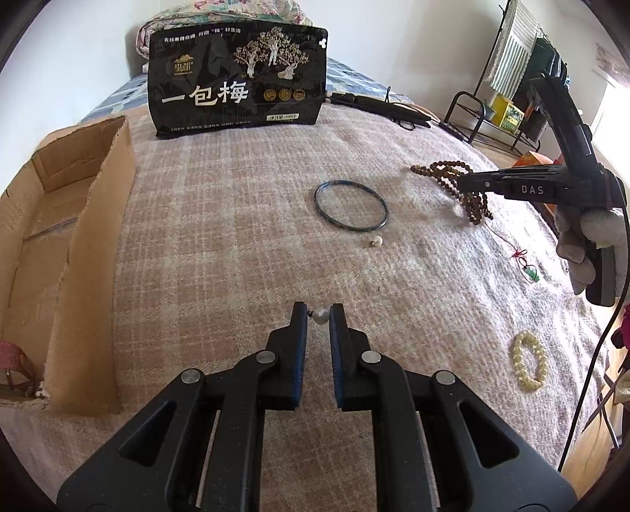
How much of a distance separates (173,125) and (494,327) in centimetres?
41.2

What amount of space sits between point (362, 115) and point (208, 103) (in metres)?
0.266

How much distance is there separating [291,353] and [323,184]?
0.178 meters

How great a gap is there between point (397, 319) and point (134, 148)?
0.348 meters

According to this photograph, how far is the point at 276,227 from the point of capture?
0.606 feet

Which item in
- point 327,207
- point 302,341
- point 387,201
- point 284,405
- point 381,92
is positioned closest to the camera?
point 284,405

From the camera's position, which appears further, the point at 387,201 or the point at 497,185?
the point at 387,201

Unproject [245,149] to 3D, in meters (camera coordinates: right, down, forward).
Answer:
(-0.080, -0.111, 0.248)

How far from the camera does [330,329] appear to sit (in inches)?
4.17

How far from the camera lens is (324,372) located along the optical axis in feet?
0.407

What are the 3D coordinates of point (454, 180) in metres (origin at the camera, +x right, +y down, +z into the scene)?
(0.152, -0.075, 0.229)

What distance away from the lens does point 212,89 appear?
231 mm

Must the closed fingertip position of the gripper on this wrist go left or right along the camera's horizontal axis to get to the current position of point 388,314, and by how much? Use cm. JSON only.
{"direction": "right", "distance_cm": 4.8}

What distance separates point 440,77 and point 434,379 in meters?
2.264

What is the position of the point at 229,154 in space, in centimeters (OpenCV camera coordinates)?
(-9.4, -10.2, 23.8)

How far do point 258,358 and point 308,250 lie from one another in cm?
10.7

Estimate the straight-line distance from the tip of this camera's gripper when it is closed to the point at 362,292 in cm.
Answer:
4.4

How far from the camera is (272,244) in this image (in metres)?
0.173

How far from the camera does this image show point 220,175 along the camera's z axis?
0.214 meters

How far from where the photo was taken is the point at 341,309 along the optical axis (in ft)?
0.370

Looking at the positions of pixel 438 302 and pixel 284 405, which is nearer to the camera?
pixel 284 405

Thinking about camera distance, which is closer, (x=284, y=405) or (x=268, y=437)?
(x=284, y=405)

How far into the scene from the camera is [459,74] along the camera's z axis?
1424 millimetres

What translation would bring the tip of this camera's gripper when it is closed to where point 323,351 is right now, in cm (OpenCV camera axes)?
(0.4, 2.5, 0.1)

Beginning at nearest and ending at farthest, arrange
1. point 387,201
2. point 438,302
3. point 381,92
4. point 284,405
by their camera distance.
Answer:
point 284,405
point 438,302
point 387,201
point 381,92

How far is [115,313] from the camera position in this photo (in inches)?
4.52

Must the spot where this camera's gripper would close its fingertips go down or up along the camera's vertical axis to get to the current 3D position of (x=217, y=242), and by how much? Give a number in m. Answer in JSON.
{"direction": "up", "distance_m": 0.040}
